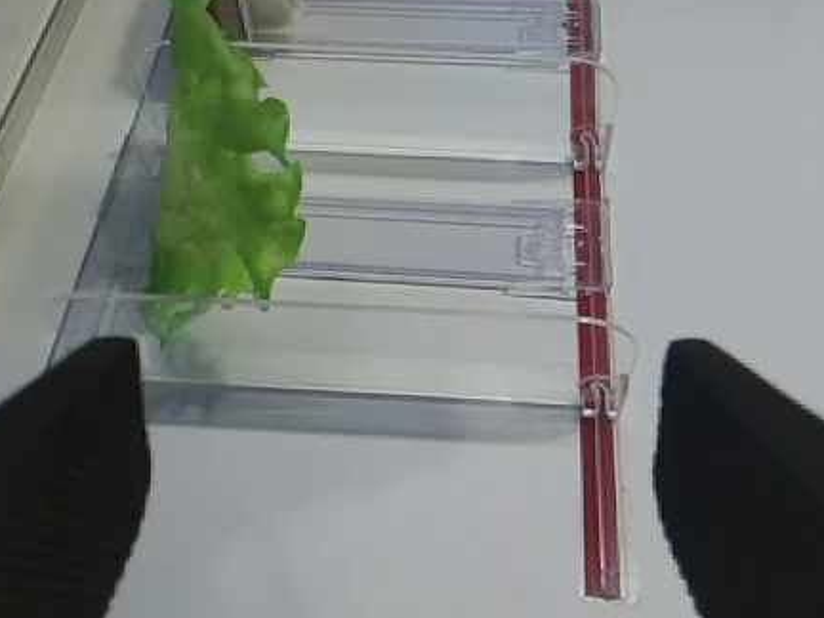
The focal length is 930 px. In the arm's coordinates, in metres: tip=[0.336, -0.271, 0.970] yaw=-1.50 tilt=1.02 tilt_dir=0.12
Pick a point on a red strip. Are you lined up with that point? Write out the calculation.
Red strip: at (601, 535)
Spot straight below the gripper: below the image
Gap right in the image ≈ 0.046 m
Gap up in the image ≈ 0.040 m
Image right, in the arm's axes = (cos(yaw), sin(yaw)) = (cos(-1.50), sin(-1.50)) = (0.071, -0.997)
Image up, in the arm's axes = (-sin(yaw), cos(yaw)) = (0.997, 0.071)
Move = gap right × image right + gap up × image up = 0.046 × (0.071, -0.997) + 0.040 × (0.997, 0.071) = (0.043, -0.043) m
New position = tip + move = (0.336, -0.271) + (0.043, -0.043) = (0.379, -0.314) m
Distance to move = √(0.043² + (-0.043)²) = 0.061 m
Lined up (within 0.02 m)? 0.061 ≥ 0.02, so no
